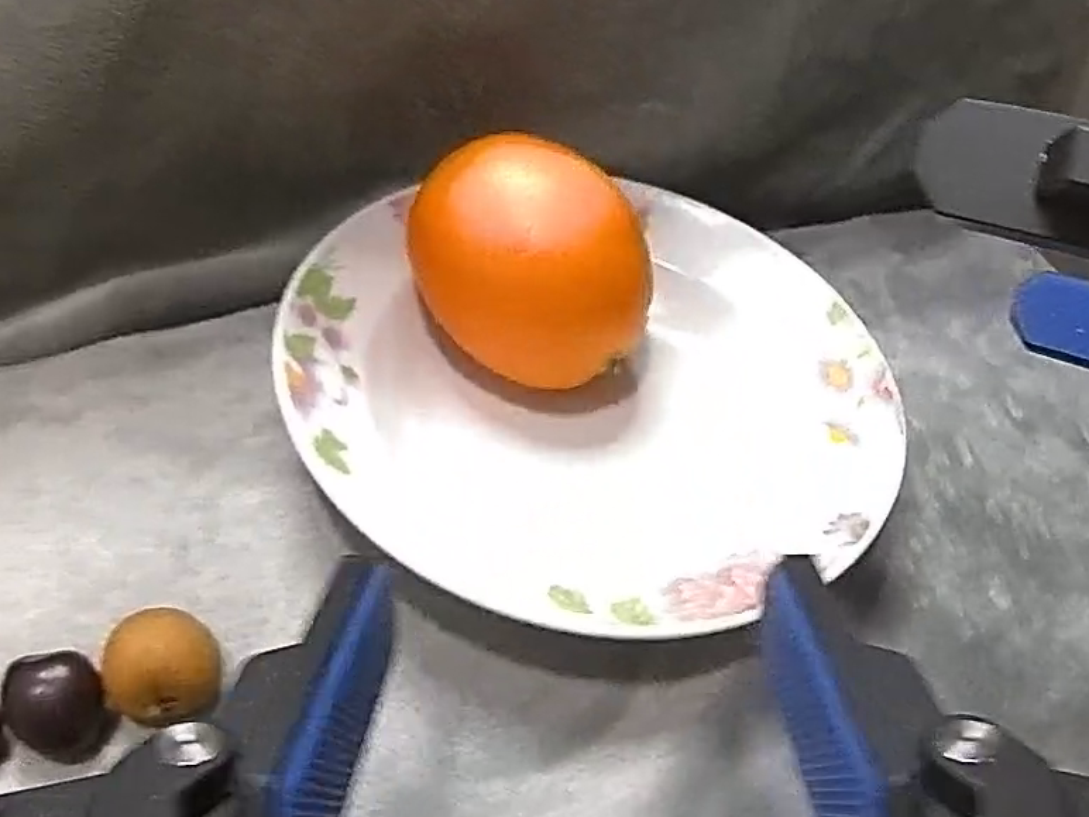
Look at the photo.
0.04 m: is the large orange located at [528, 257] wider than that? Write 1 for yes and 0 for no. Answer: 1
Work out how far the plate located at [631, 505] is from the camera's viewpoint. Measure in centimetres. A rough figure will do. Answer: The plate located at [631, 505] sits about 24 cm away.
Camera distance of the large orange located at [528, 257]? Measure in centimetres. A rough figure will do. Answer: I'd say 22 cm.
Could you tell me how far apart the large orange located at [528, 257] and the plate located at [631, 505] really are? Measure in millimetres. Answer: Somewhere around 73 mm.
